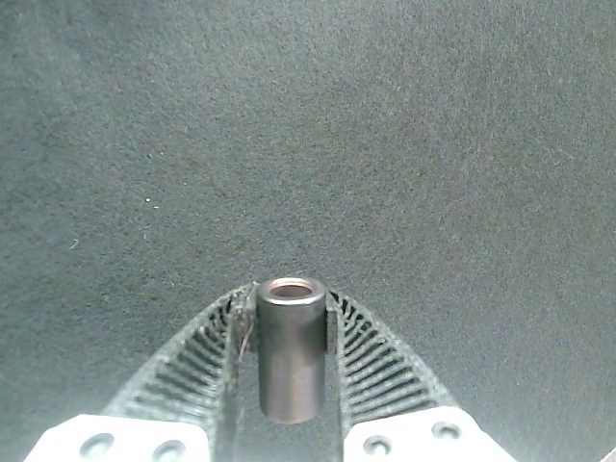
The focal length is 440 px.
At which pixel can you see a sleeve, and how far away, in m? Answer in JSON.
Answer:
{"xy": [291, 365], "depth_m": 0.122}

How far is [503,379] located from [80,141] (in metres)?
0.221

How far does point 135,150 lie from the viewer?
17.5 centimetres

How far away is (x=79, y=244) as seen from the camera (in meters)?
0.160

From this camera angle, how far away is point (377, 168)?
0.713 ft

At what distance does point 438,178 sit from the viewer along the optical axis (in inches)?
9.09

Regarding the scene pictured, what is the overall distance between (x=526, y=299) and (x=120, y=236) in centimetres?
20.5

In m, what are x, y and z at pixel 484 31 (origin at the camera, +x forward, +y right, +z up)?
(0.269, 0.111, 0.119)

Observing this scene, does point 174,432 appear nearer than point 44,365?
Yes

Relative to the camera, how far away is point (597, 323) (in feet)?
0.829

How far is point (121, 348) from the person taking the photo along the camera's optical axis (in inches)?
6.22

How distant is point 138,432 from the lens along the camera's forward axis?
7.5cm

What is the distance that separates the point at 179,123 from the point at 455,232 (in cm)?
14.6

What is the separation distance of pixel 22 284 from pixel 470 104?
0.770 ft

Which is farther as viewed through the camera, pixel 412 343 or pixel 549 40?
pixel 549 40

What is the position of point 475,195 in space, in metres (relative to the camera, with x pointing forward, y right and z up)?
(0.238, 0.094, 0.016)

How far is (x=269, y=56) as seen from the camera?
20.7 cm

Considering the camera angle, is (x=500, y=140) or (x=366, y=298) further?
(x=500, y=140)
